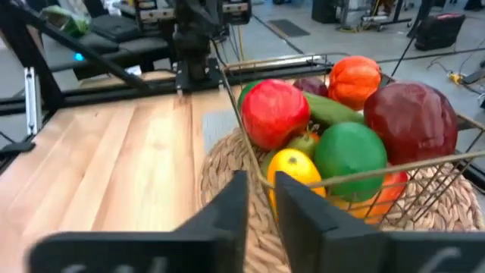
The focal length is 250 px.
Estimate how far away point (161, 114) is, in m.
0.560
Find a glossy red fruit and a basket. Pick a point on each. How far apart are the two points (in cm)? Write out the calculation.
Glossy red fruit: pixel (275, 108), depth: about 26.8 cm
Basket: pixel (452, 205), depth: about 30.9 cm
Gap in the image plane: about 25.9 cm
Depth gap = 30.9 - 26.8 = 4.1 cm
Straight-line distance = sqrt(gap in the image plane^2 + depth gap^2) = sqrt(25.9^2 + 4.1^2) = 26.2 cm
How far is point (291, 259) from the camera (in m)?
0.080
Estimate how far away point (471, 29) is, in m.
3.435
